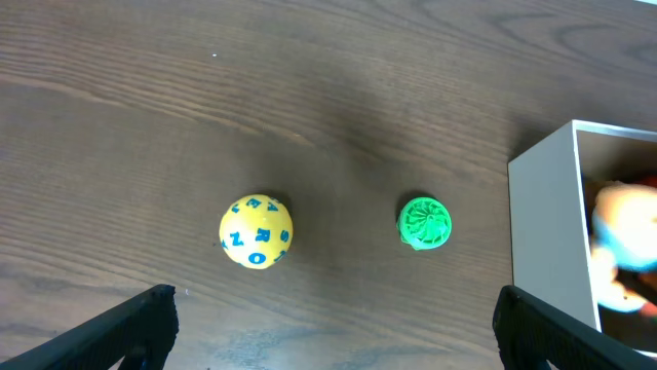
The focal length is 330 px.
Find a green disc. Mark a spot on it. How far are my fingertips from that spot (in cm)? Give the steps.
Where the fingertips would meet: at (327, 303), depth ~ 9.5 cm
Green disc: at (425, 220), depth ~ 32.6 cm
Ahead = object depth - fingertip depth = 32.6 - 9.5 = 23.1 cm
Right of the fingertips ~ 9.3 cm
Down from the fingertips ~ 0.0 cm
Total distance = sqrt(ahead**2 + right**2 + down**2) = sqrt(23.1**2 + 9.3**2 + 0.0**2) = 24.9 cm
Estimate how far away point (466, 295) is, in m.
0.335
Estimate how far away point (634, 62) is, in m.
0.458
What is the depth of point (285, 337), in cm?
31.0
